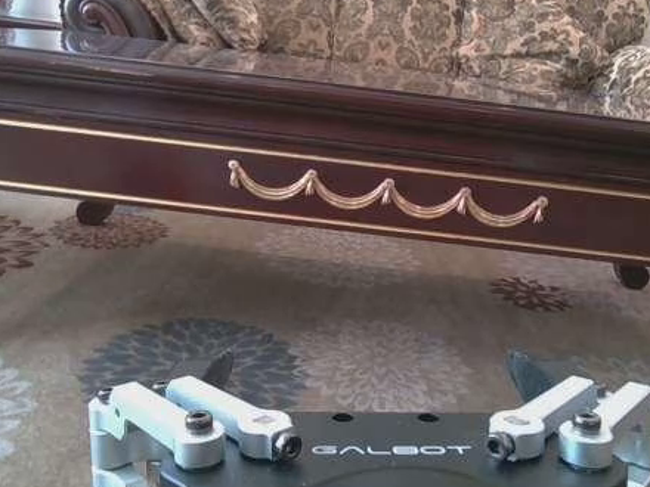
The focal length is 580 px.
3D dist the spot at column 260, row 12 to the spot at column 28, row 135: 171.6 cm.
the spot at column 599, row 204 to the spot at column 412, row 346 straight line: 48.6 cm.
proximity winner the spot at column 599, row 204 vs the spot at column 260, row 12: The spot at column 599, row 204.
